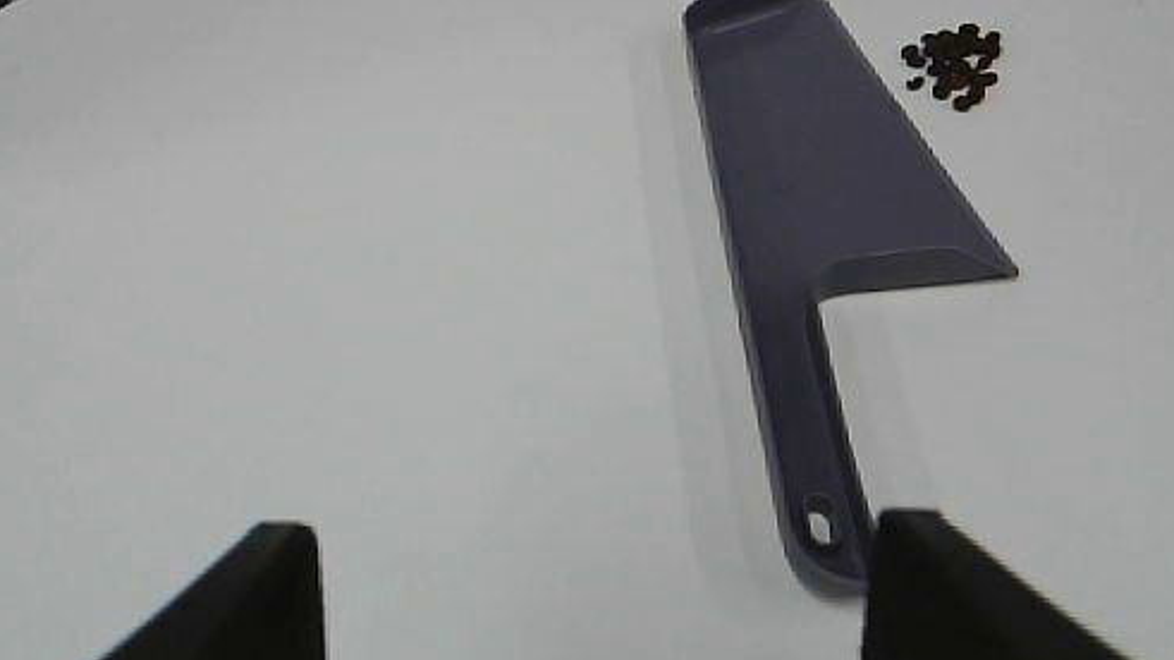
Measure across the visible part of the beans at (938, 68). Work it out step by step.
Physical size ≈ 3.8 cm
Endpoints: (909, 68), (991, 68)
Apparent size = 991 - 909 = 82 px
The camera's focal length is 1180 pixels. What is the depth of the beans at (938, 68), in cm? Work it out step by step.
Depth = focal length · physical size / apparent size = 1180 · 3.8 / 82 = 54.7 cm
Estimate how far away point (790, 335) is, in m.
0.461
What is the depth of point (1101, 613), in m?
0.377
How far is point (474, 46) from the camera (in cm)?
60.7
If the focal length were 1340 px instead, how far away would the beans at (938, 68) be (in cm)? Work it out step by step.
Depth = focal length · physical size / apparent size = 1340 · 3.8 / 82 = 62.1 cm
